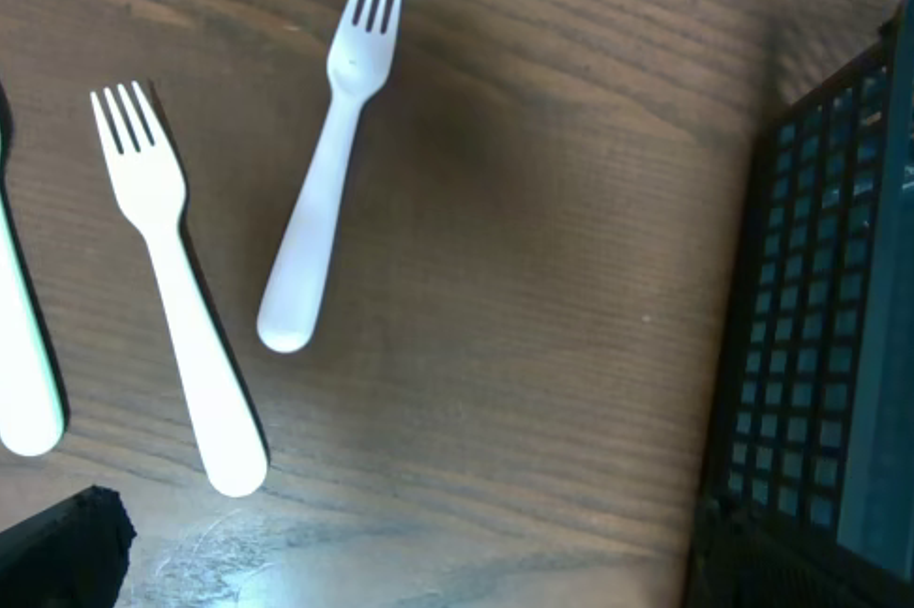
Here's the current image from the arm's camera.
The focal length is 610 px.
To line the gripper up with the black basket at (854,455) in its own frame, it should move 13 cm right and 5 cm down.
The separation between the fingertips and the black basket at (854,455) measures 16 cm.
